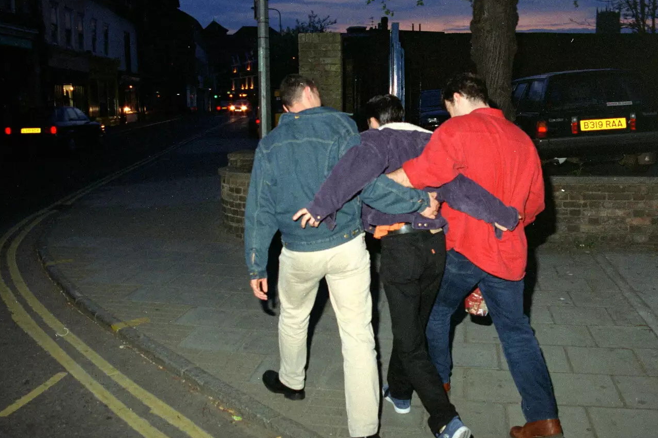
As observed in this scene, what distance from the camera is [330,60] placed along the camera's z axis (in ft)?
31.5

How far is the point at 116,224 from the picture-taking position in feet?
33.2

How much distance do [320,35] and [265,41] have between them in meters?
1.22

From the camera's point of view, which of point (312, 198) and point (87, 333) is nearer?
point (312, 198)

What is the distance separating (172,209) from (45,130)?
446 inches

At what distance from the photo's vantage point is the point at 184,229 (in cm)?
961

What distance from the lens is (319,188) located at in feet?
11.2

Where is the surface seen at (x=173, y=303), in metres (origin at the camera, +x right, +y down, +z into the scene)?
(-1.45, 0.79, 6.21)

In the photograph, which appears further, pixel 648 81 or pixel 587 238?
pixel 648 81

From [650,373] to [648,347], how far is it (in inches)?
19.8

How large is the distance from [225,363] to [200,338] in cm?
56

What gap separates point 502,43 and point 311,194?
19.9 ft

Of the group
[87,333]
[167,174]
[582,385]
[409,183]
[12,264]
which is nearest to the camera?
[409,183]

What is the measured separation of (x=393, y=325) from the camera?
3.58 metres

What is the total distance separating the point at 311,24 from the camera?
51.0m

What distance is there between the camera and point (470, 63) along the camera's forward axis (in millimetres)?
25328

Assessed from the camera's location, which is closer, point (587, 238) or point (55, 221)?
point (587, 238)

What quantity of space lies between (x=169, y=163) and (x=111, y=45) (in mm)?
27056

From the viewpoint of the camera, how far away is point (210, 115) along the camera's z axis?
63874 millimetres

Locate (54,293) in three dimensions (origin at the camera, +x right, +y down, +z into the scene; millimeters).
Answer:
(-2821, 762, 6837)

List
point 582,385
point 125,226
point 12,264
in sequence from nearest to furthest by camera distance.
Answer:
1. point 582,385
2. point 12,264
3. point 125,226

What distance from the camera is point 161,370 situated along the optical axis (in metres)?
4.91

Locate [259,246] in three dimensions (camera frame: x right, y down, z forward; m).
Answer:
(-0.38, 0.15, 3.65)
